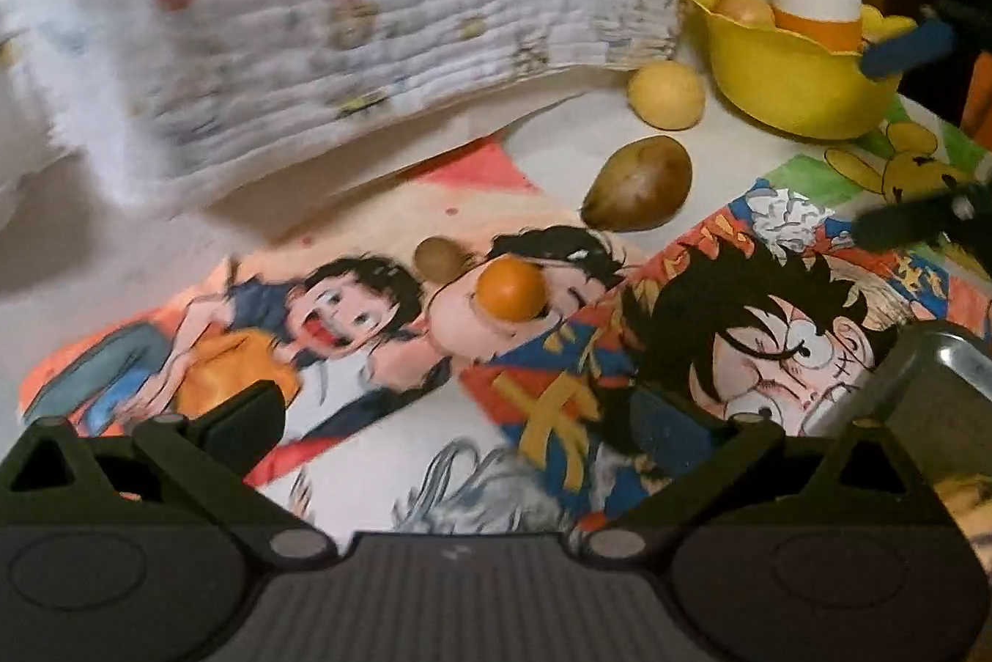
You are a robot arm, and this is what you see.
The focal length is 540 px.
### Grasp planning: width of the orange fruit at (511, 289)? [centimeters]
about 3.7 cm

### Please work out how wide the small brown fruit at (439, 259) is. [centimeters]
about 3.0 cm

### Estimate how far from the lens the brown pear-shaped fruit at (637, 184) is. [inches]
about 11.6 in

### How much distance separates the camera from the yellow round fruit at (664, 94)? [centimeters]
about 38.7 cm

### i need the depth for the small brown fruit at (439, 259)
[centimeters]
about 29.9 cm

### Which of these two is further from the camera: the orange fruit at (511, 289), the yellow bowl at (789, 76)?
the yellow bowl

